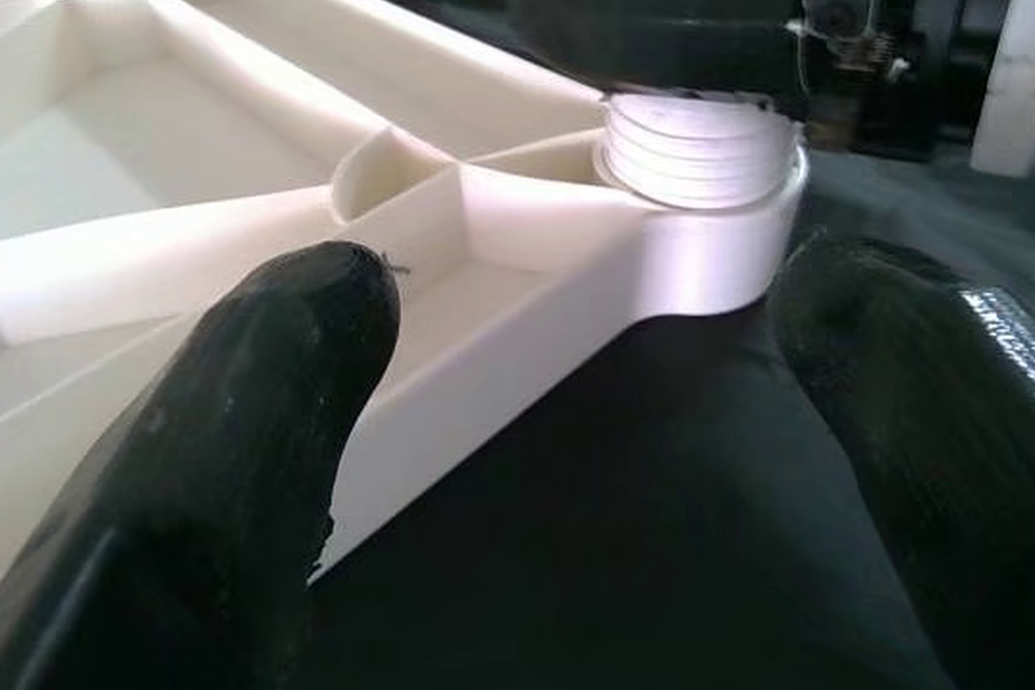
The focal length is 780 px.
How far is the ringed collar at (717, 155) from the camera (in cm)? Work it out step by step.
True span: about 4.8 cm
Edges: (599, 146), (791, 161)
Span in the image = sqrt((791 - 599)^2 + (161 - 146)^2) = 193 px
Distance from the camera = focal length * true span / span in the image = 780 * 4.8 / 193 = 19.4 cm
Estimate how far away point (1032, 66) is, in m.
0.127
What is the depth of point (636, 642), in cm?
15.0
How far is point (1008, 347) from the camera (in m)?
0.066
